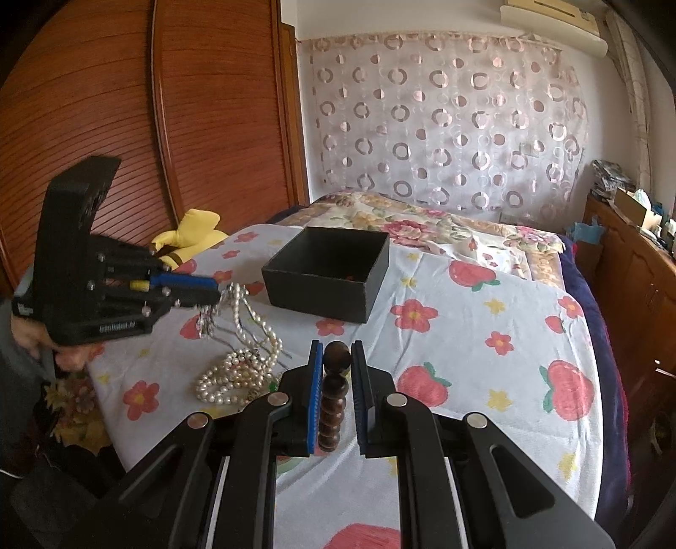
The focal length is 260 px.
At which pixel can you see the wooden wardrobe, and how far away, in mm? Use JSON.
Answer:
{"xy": [169, 127], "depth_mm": 662}

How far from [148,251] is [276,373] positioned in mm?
170

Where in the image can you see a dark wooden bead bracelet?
(334, 393)

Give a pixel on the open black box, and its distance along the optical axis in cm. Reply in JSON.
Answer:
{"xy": [313, 292], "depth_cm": 28.8}

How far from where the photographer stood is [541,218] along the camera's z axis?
1.525 meters

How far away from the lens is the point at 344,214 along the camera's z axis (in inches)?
49.68

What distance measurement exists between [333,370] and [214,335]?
230 millimetres

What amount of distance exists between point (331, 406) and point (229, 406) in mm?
145

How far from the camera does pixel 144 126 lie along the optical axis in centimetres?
59.4

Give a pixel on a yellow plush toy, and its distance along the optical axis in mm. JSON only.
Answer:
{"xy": [190, 237], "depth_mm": 704}

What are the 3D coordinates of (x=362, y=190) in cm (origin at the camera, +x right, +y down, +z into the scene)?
(22.5, -83.2, 219.0)

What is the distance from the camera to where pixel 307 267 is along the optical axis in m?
0.396

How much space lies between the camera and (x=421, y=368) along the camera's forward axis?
0.766 ft

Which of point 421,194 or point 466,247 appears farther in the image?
point 421,194

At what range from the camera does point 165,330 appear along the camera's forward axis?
29.8 cm

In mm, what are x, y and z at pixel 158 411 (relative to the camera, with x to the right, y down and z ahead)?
(-182, 129, 196)

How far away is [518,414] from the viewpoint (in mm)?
171

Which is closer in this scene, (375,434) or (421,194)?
(375,434)

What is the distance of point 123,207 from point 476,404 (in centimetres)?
102.9

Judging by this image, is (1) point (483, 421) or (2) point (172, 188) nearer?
(1) point (483, 421)

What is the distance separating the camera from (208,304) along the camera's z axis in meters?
0.192
